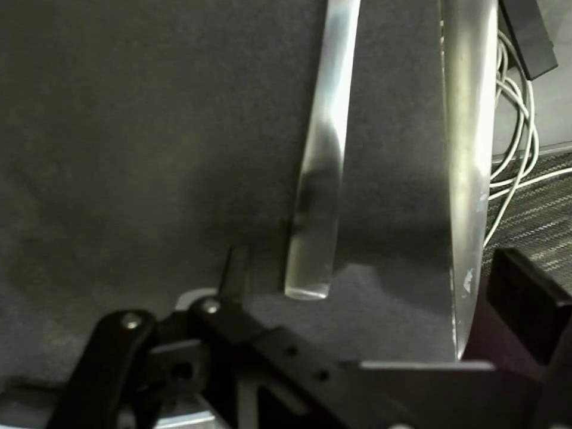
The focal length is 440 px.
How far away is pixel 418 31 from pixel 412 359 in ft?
0.44

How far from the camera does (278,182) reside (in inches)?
6.39

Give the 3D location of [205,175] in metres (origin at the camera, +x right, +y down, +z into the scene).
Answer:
(-0.029, -0.014, 0.160)

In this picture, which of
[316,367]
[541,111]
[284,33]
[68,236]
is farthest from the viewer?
[541,111]

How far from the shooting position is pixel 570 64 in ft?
3.39

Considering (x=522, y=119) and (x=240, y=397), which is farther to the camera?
(x=522, y=119)

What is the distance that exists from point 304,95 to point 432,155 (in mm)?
52

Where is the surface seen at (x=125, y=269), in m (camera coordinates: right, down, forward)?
(-0.063, 0.021, 0.171)

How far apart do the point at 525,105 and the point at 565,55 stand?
0.450ft

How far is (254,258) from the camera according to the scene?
173mm

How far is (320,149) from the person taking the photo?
0.520ft

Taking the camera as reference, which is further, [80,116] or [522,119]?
[522,119]

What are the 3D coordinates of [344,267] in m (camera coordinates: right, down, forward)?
(0.023, 0.021, 0.175)

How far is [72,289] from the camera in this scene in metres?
0.17

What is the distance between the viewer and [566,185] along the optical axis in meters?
1.15

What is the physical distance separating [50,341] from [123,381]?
116 millimetres

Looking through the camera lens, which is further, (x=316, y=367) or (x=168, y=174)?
(x=168, y=174)

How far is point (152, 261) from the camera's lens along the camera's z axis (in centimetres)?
17.1

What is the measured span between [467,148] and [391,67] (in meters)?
0.12

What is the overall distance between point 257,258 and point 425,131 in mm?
79

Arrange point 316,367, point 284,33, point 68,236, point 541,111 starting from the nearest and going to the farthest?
point 316,367, point 284,33, point 68,236, point 541,111

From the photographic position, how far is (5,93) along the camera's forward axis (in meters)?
0.15

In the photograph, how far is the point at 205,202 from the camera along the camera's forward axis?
0.16 m
